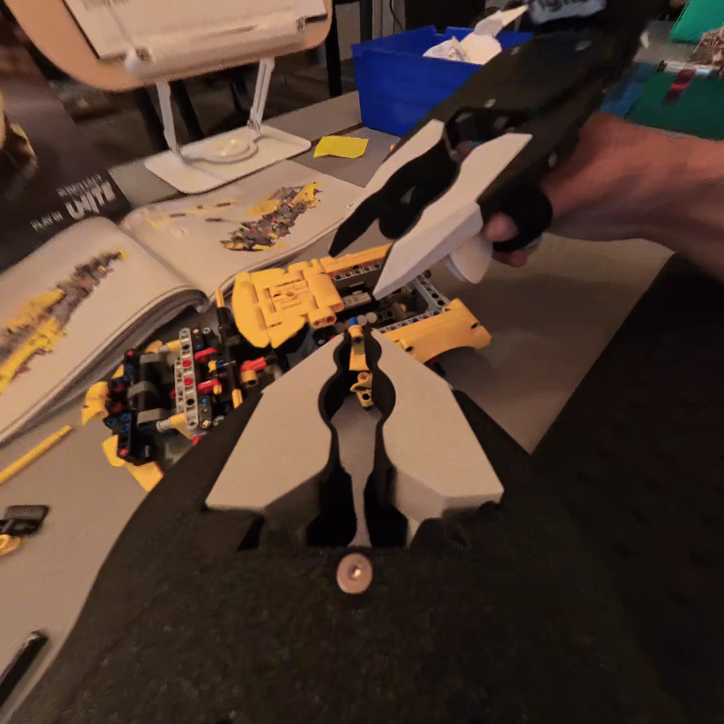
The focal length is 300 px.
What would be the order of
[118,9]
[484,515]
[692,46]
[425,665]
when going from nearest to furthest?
[425,665] → [484,515] → [118,9] → [692,46]

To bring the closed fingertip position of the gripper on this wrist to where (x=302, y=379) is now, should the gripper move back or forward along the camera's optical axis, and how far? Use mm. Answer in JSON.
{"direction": "back", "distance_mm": 52}

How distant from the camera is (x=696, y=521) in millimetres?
148

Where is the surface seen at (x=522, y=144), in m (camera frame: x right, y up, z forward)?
(0.075, 0.101, 0.142)

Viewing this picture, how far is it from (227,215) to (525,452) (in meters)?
0.407

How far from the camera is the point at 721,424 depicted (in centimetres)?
17.7

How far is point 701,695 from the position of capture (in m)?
0.115

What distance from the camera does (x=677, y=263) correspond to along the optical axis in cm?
27.3

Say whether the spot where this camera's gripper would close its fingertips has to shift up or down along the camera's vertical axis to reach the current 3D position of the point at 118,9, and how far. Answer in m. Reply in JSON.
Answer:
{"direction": "up", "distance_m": 0.320}

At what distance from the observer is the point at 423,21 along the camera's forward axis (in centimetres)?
100.9

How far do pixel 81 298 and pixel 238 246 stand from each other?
5.62 inches

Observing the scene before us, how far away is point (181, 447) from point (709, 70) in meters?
1.187

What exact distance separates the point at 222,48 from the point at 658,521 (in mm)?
546

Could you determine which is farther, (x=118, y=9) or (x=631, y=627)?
(x=118, y=9)

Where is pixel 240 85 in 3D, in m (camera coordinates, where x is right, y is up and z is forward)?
(-0.786, 1.797, 1.971)

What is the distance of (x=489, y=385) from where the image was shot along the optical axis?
0.725 ft

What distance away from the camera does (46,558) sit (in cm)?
16.6

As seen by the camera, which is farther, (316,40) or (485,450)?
(316,40)

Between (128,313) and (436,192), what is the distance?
247 mm

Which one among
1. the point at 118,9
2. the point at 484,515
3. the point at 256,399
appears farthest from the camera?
the point at 118,9

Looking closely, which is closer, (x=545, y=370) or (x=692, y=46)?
(x=545, y=370)

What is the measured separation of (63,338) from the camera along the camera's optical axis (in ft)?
0.797

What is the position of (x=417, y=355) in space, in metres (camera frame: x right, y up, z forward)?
(0.034, 0.004, 0.189)

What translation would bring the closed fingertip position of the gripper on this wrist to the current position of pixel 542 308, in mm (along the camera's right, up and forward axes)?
(157, 32, 112)

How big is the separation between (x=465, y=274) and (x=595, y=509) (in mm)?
142

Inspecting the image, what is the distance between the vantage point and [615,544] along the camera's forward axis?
144 millimetres

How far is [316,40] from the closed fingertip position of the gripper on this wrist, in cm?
48.1
